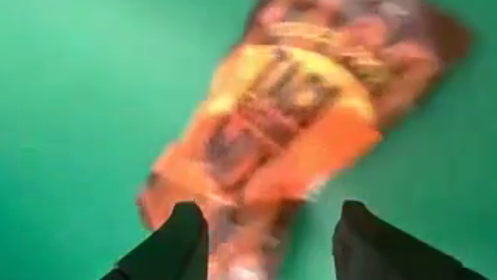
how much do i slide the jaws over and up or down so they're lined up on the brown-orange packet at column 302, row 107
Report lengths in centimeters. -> right: 1.4 and up: 1.3
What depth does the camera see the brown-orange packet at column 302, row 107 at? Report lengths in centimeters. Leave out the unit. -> 15.5
